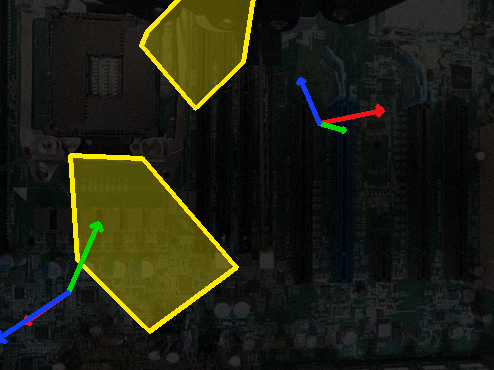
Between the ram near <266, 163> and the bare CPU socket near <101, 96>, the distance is 8.6 cm.
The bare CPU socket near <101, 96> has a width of 4.8 cm.
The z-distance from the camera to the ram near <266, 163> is 18.9 cm.
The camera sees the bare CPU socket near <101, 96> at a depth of 18.3 cm.
